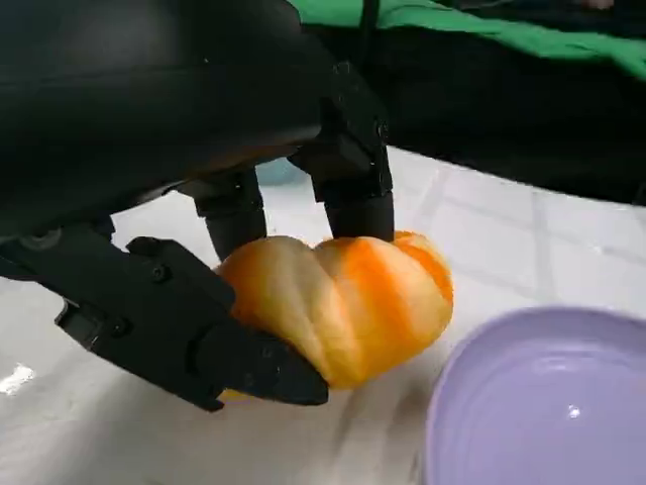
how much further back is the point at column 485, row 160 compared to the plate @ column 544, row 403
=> About 41.9 centimetres.
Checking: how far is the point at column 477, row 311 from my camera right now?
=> About 23.0 centimetres.
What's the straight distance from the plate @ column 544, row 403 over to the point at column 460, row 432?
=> About 4.9 centimetres.
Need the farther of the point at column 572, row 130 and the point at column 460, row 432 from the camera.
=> The point at column 572, row 130.
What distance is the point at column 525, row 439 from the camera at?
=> About 16.2 centimetres.
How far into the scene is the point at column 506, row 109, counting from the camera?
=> About 55.6 centimetres.
